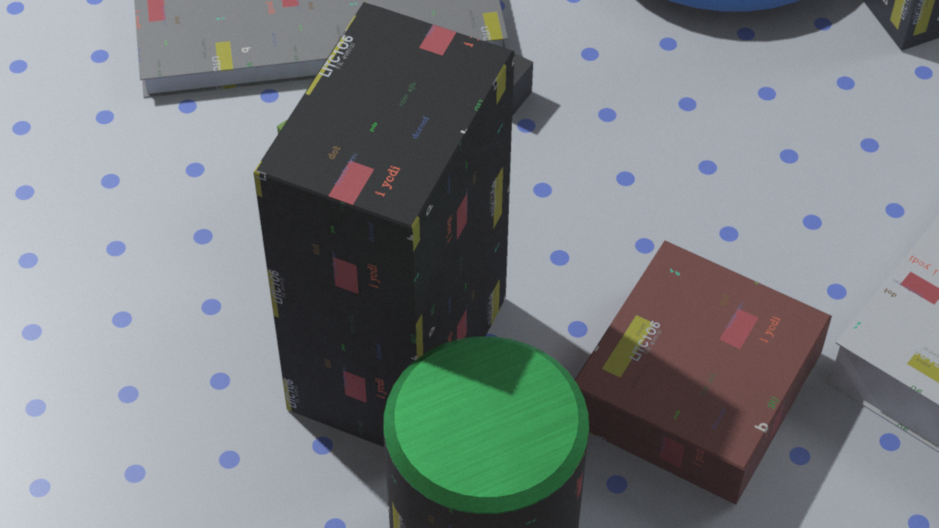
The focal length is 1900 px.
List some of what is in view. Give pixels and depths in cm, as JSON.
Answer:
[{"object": "box", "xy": [700, 369], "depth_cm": 78.9}]

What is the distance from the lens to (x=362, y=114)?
69.4 cm

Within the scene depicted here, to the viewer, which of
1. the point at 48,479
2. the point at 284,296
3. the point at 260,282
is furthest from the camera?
the point at 260,282

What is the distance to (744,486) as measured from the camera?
2.575 ft

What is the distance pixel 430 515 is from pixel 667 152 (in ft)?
0.92

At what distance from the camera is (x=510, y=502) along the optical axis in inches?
26.13

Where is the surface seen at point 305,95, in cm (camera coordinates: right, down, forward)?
(-6.0, -6.2, 69.9)

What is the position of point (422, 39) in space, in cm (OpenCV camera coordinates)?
(-1.8, -8.4, 71.5)

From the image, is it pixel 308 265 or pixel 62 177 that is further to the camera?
pixel 62 177

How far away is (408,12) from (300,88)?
0.07m

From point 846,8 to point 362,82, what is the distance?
341mm

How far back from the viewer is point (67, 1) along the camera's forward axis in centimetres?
95.0

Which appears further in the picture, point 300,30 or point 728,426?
point 300,30

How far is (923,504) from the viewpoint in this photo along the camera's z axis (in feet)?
2.58

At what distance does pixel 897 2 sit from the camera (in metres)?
0.92

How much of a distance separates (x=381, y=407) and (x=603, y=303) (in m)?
0.12

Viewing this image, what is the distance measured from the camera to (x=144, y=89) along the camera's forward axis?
0.92 m

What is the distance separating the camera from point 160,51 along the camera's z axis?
0.91m
